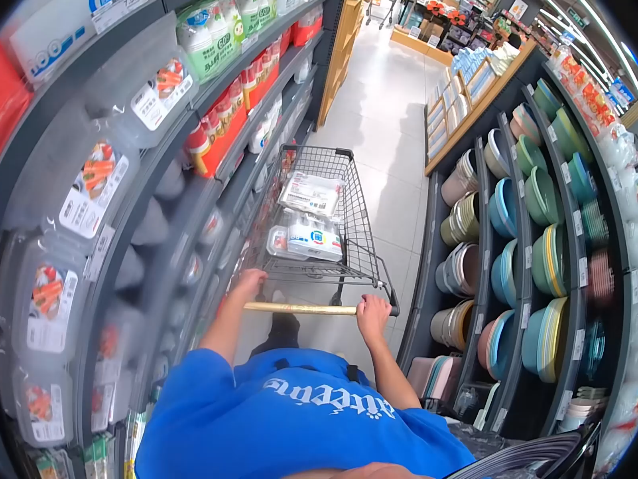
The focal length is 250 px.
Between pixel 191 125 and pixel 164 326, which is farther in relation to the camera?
pixel 164 326

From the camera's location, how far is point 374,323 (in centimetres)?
65.8

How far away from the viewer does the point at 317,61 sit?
138.3cm

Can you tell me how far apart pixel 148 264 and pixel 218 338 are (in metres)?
0.361

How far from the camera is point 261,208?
142.4cm

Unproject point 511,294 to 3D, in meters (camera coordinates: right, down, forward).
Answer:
(0.930, 0.248, 0.892)

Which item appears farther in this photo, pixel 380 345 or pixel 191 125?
pixel 380 345

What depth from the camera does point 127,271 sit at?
19.16 inches

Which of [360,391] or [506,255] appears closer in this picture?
[360,391]

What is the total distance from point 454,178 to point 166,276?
6.513ft

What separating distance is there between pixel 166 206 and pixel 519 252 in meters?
1.454

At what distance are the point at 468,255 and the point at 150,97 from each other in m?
1.714

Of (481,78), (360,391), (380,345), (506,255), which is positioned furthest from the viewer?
(481,78)

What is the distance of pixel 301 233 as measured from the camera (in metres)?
1.158

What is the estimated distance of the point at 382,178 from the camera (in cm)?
206.4

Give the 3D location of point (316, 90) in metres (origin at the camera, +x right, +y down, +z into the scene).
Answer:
(-0.004, -1.142, 1.642)

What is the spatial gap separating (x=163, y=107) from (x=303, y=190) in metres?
0.971

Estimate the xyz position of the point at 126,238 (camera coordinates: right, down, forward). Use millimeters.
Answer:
(-362, -7, 359)

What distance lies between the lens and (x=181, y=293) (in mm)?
777

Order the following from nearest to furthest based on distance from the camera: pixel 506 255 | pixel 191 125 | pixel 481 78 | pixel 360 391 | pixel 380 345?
pixel 360 391 < pixel 191 125 < pixel 380 345 < pixel 506 255 < pixel 481 78

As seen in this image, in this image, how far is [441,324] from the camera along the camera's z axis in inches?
56.46

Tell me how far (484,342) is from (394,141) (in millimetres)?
2002

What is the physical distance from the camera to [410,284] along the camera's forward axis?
6.095 ft
